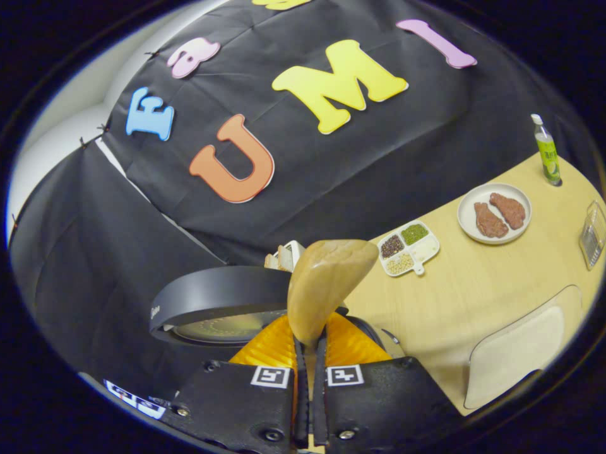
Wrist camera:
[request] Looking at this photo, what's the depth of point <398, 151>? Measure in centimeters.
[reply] 55.8
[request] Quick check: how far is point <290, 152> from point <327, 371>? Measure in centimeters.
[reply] 64.6
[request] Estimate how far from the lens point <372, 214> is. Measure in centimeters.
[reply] 70.0
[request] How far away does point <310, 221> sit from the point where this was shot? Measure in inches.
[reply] 28.8
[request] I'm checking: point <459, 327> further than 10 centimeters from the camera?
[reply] yes
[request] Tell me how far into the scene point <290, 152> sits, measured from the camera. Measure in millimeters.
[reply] 611
